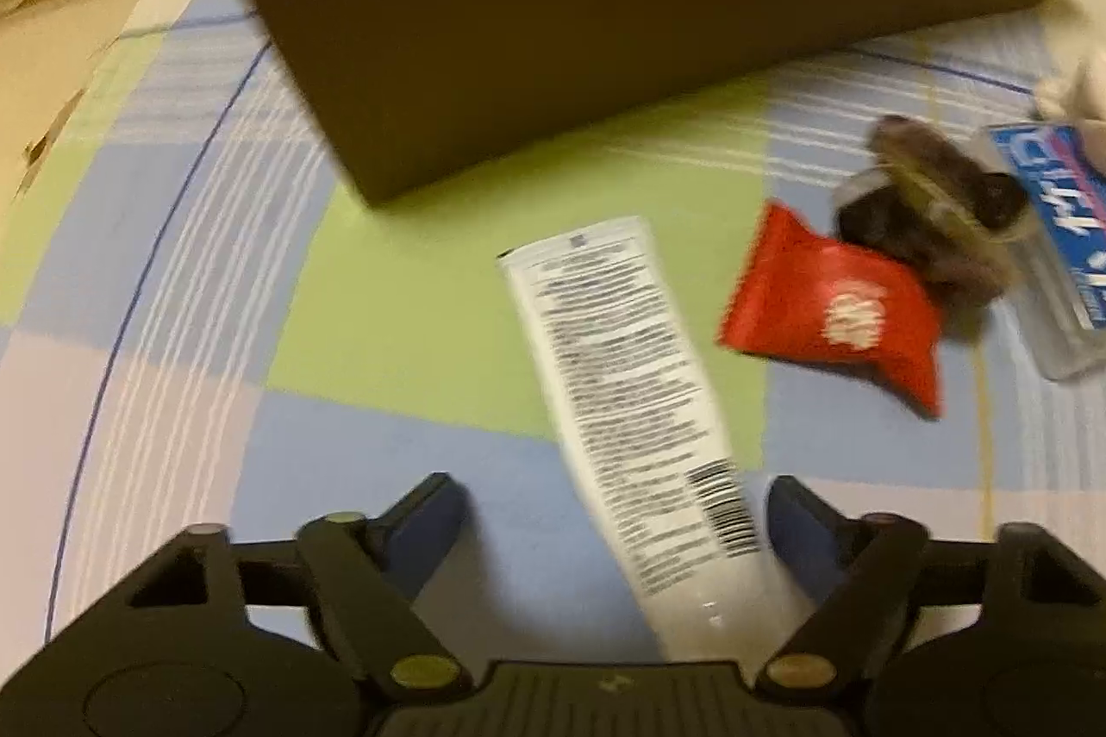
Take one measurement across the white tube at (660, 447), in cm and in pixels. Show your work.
Real span ≈ 4.3 cm
Endpoints: (574, 482), (724, 422)
Span in pixels = sqrt((724 - 574)^2 + (482 - 422)^2) = 162 px
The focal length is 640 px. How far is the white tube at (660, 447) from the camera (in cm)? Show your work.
Distance = focal length * real span / span in pixels = 640 * 4.3 / 162 = 17.0 cm
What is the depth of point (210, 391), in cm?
17.4
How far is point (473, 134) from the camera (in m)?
0.192
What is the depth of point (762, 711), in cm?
5.4
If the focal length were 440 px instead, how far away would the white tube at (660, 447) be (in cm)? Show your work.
Distance = focal length * real span / span in pixels = 440 * 4.3 / 162 = 11.7 cm
